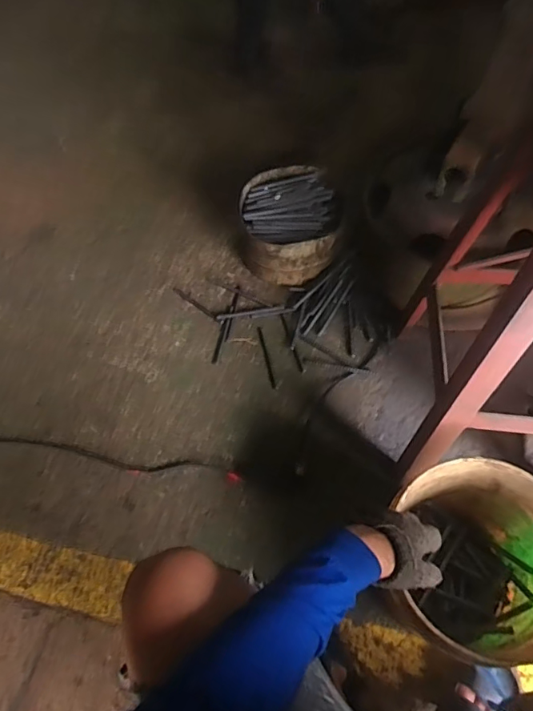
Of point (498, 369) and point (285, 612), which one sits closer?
point (285, 612)

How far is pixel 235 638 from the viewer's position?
0.45 meters

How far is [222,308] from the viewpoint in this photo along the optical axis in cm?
134.1

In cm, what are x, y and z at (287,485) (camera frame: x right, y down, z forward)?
(4.8, 29.3, 108.6)

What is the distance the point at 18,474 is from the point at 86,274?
0.61 meters

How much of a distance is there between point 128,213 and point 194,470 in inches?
37.10

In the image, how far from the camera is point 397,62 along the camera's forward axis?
5.774 ft

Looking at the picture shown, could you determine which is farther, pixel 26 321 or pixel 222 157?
pixel 222 157

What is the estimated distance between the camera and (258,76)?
1.74 m

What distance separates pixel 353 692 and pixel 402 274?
925 mm

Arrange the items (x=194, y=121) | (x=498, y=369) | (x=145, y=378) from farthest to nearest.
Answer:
1. (x=194, y=121)
2. (x=145, y=378)
3. (x=498, y=369)

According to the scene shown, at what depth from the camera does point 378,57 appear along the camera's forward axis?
1.77 meters

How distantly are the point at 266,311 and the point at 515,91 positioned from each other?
73.9cm

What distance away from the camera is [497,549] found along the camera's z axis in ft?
3.13

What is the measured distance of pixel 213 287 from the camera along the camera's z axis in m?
1.38

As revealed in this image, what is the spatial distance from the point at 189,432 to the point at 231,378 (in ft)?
0.58

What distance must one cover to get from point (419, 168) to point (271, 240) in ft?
1.30

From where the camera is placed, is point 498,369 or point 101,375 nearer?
point 498,369

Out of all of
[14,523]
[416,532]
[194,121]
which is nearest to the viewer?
[416,532]

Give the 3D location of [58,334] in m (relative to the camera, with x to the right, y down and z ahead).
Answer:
(-0.573, -0.058, 1.324)

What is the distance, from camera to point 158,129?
170.9 cm

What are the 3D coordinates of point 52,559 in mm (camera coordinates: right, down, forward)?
(-457, 435, 1030)

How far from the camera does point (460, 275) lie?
3.532 ft
